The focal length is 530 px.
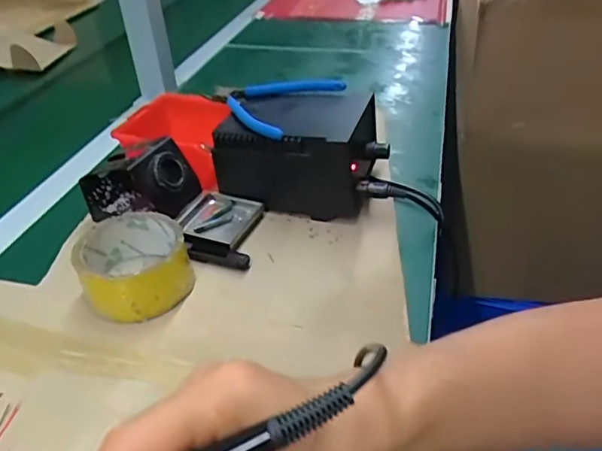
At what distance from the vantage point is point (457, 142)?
0.90 metres

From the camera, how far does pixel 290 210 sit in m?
0.52

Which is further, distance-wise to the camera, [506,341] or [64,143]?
[64,143]

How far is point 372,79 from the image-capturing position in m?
0.78

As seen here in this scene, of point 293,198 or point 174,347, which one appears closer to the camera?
point 174,347

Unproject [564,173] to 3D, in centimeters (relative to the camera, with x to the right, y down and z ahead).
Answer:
(48.7, -9.7, 98.1)

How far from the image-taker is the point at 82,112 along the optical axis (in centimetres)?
123.9

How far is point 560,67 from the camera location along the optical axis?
73.0 cm

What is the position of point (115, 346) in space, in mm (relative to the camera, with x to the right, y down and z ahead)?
(-138, 90, 394)

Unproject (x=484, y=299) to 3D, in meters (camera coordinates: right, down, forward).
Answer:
(0.363, 0.147, 1.052)

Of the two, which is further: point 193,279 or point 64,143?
point 64,143

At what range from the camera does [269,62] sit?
2.749 feet

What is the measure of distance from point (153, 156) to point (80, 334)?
16.5 cm

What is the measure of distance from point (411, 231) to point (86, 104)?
972mm

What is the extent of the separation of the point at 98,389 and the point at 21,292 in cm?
13.7

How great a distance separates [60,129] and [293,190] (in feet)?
2.98

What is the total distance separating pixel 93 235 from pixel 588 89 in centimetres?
70.9

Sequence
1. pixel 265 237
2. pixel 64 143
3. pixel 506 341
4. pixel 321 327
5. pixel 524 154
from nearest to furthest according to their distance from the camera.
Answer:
pixel 506 341
pixel 321 327
pixel 265 237
pixel 524 154
pixel 64 143

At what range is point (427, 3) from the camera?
1099 mm

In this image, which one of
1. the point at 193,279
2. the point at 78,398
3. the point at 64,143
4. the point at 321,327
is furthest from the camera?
the point at 64,143

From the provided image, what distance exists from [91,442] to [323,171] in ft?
0.92

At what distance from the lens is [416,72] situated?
81.2 cm

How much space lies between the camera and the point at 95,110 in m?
1.26
